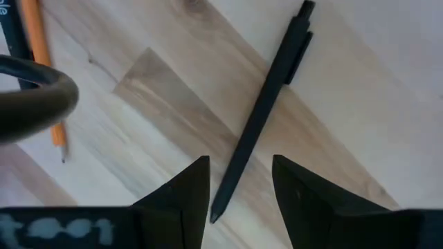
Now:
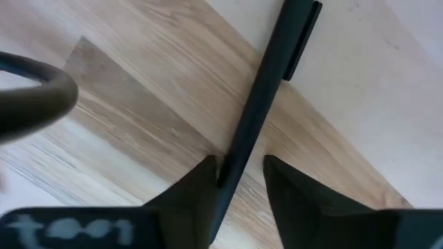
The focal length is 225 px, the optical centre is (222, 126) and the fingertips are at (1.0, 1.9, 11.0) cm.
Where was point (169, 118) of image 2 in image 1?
[201, 109]
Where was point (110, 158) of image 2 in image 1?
[152, 137]
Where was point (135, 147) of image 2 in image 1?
[172, 129]
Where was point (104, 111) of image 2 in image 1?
[154, 99]
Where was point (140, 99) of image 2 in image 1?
[182, 94]
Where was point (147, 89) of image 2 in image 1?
[188, 87]
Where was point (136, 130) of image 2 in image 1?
[175, 116]
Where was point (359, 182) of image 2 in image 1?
[345, 171]
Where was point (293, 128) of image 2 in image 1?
[292, 122]
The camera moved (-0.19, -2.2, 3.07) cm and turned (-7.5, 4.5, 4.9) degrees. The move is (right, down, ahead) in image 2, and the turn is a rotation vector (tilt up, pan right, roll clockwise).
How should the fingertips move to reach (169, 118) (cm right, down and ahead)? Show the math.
In image 1: (201, 109)
Lens distortion: small
Corrected for the turn = (201, 109) rotated by (7.5, -4.5, -4.9) degrees = (180, 81)
Disparity in y = 81 - 118 = -37 px
Pixels from centre = 81 - 126 = -45 px
Depth = (focal length * move down - pixels from centre * move ahead) / disparity = (225 * (-2.2) - (-45) * 3.07) / (-37) = (-495 - (-138.15)) / (-37) = -356.85 / (-37) = 9.6 cm
Right of the camera = (x - centre x) * depth / focal length = (169 - 222) * 9.6 / 225 = -2.3 cm
Down from the camera = (y - centre y) * depth / focal length = (118 - 126) * 9.6 / 225 = -0.3 cm
Offset = (right, down, depth) - fingertips = (-2.3, -0.3, 9.6) - (1.0, 1.9, 11.0) = (-3.3, -2.2, -1.4) cm
Between the fingers? no
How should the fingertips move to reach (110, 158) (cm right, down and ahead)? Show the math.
In image 1: (152, 137)
Lens distortion: small
Corrected for the turn = (152, 137) rotated by (7.5, -4.5, -4.9) degrees = (132, 114)
Disparity in y = 114 - 158 = -44 px
Pixels from centre = 114 - 126 = -12 px
Depth = (focal length * move down - pixels from centre * move ahead) / disparity = (225 * (-2.2) - (-12) * 3.07) / (-44) = (-495 - (-36.84)) / (-44) = -458.16 / (-44) = 10.4 cm
Right of the camera = (x - centre x) * depth / focal length = (110 - 222) * 10.4 / 225 = -5.2 cm
Down from the camera = (y - centre y) * depth / focal length = (158 - 126) * 10.4 / 225 = 1.5 cm
Offset = (right, down, depth) - fingertips = (-5.2, 1.5, 10.4) - (1.0, 1.9, 11.0) = (-6.2, -0.4, -0.6) cm
Between the fingers? no
